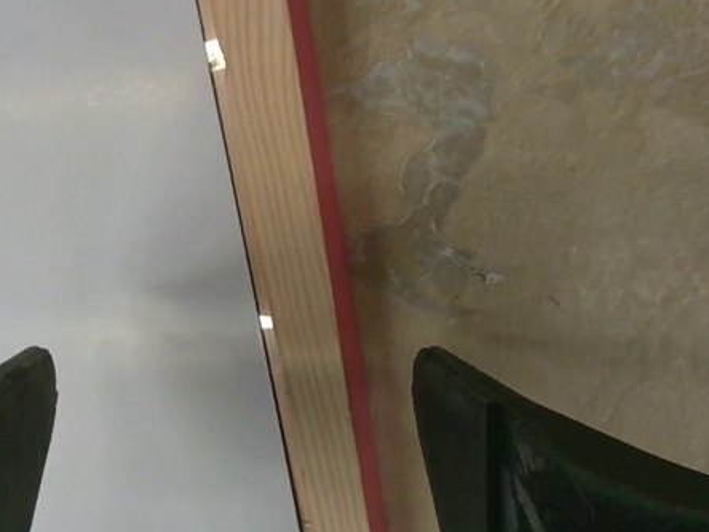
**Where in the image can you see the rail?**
x=277, y=216

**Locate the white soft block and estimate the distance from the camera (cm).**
White soft block not found

